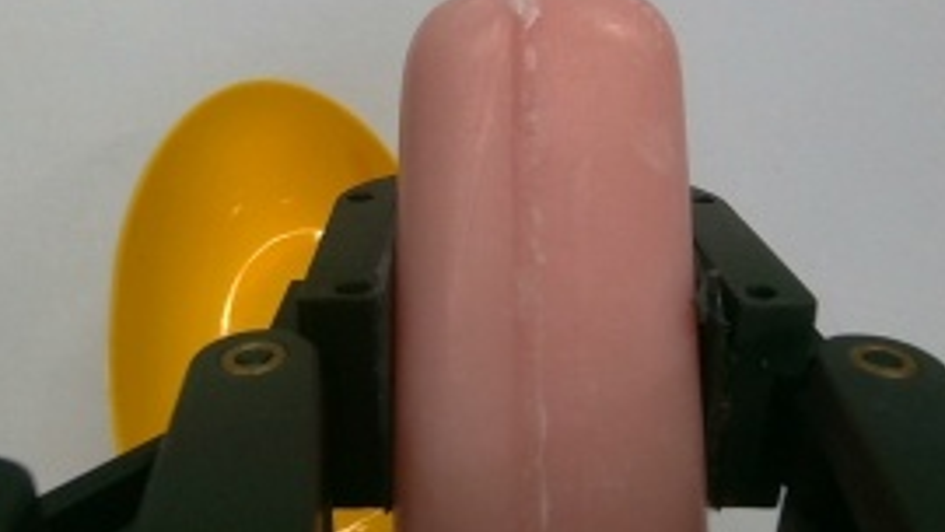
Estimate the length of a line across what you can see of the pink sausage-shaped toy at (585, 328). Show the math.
Real size: about 3.3 cm
Opposite edges: (397, 328), (694, 328)
Apparent size = 694 - 397 = 297 px
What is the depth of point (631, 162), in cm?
8.5
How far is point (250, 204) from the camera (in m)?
0.181
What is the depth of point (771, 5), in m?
0.256
